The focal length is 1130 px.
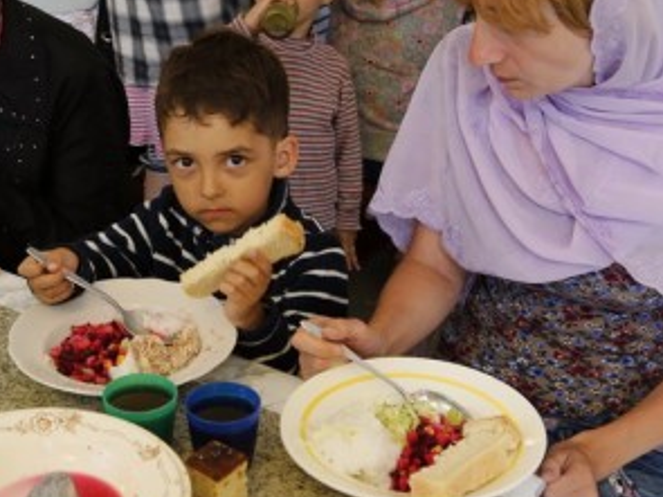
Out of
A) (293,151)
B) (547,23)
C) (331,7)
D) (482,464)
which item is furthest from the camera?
(331,7)

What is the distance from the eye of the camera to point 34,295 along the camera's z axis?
5.09 feet

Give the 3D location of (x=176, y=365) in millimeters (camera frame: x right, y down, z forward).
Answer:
(-195, 148, 1407)

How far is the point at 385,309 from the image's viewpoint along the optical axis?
1856 millimetres

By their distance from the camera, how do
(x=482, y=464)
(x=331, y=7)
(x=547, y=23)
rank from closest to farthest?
(x=482, y=464) → (x=547, y=23) → (x=331, y=7)

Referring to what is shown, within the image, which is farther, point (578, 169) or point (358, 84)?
point (358, 84)

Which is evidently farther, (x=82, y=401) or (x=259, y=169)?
(x=259, y=169)

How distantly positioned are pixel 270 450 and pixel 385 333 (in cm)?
57

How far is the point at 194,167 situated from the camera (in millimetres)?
1784

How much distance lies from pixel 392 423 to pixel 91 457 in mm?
362

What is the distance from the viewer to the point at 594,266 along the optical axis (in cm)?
172

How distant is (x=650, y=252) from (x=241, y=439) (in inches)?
29.2

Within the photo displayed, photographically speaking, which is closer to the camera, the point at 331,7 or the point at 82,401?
the point at 82,401

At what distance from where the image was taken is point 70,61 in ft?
6.71

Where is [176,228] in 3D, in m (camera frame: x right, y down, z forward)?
(-0.26, -0.03, 1.87)

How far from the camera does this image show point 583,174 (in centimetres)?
169

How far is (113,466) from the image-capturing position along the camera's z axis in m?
1.13

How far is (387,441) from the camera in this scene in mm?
1295

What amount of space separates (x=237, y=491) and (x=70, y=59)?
1.15 meters

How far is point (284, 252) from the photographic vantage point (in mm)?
1526

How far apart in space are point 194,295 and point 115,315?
113 millimetres

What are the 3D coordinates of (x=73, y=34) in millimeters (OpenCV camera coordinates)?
(-491, -407, 2107)

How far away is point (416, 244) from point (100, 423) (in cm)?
86
